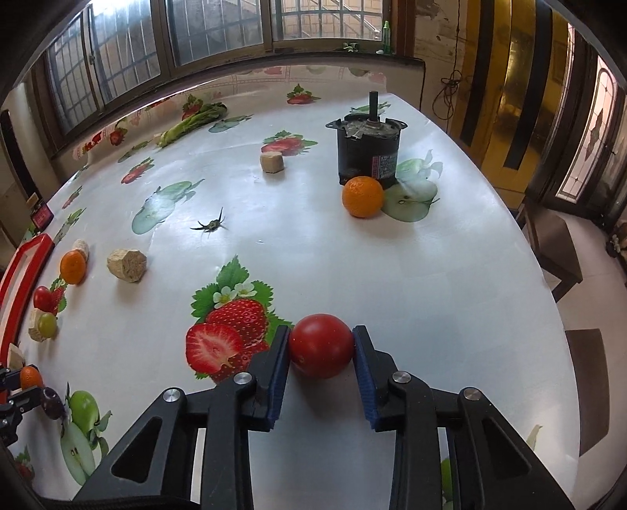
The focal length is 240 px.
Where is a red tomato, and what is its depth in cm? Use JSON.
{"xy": [321, 344], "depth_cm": 10.1}
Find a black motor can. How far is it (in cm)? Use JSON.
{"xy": [368, 150], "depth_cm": 18.2}
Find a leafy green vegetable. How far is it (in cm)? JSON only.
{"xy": [192, 122], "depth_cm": 37.3}
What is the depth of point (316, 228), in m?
0.187
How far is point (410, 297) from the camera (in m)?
0.146
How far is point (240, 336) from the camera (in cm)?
13.5
